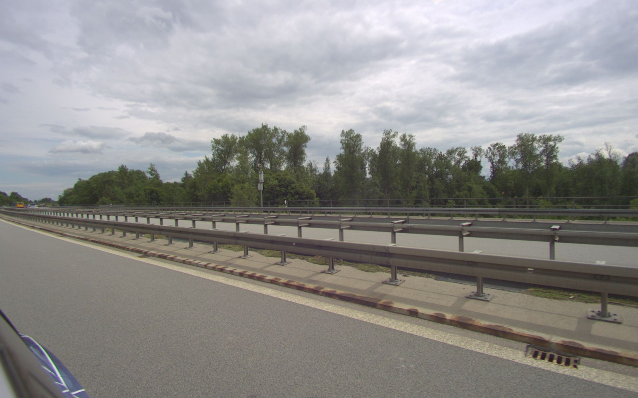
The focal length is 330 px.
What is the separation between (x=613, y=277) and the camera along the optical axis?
3386mm

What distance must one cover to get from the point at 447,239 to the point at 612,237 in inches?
173

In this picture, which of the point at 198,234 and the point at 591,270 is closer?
the point at 591,270

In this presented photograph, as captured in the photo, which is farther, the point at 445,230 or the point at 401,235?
the point at 401,235

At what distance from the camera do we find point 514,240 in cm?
826

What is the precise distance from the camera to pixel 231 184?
73.0 metres

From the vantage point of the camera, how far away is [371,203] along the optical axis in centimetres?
2340

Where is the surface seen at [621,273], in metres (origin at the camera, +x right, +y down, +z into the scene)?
(3.18, 0.76, 3.43)

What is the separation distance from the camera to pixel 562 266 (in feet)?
12.3

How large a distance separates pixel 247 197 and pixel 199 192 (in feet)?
58.1

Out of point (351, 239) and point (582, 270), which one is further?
point (351, 239)

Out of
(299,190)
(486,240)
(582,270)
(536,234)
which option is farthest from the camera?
(299,190)

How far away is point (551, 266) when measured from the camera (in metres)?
3.78

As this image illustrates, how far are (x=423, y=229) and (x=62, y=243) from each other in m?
13.0

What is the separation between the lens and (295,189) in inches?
2835

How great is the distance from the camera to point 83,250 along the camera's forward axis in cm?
1055

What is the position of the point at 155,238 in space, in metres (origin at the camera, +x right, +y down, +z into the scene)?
(-5.64, 1.40, 11.76)

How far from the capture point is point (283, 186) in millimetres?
74662

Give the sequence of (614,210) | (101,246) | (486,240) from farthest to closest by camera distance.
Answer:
1. (614,210)
2. (101,246)
3. (486,240)

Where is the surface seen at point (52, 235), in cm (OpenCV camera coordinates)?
(-1288, 179, 1633)

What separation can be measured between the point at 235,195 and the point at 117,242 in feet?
199

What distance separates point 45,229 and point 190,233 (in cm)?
1615

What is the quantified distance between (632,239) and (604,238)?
0.31m
